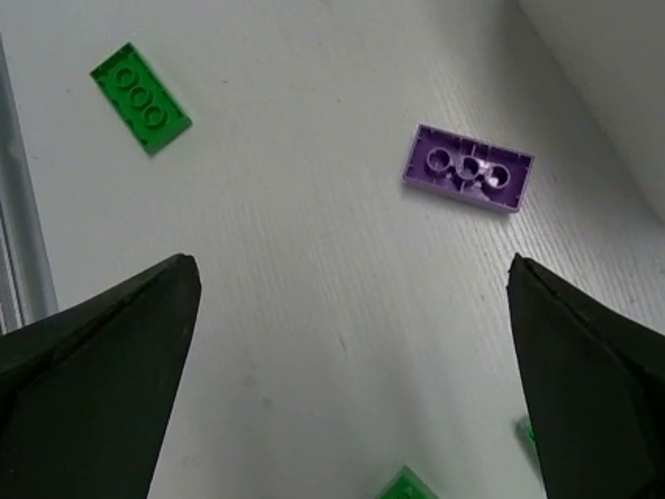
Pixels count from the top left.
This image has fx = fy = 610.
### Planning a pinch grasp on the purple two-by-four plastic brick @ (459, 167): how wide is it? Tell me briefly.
About 3.3 centimetres across.

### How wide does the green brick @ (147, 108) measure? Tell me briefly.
roughly 3.1 centimetres

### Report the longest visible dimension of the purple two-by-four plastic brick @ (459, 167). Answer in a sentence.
My estimate is 6.3 centimetres.

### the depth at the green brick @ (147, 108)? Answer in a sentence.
I'd estimate 36.3 centimetres.

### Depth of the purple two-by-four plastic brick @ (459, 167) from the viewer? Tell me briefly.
32.8 centimetres.

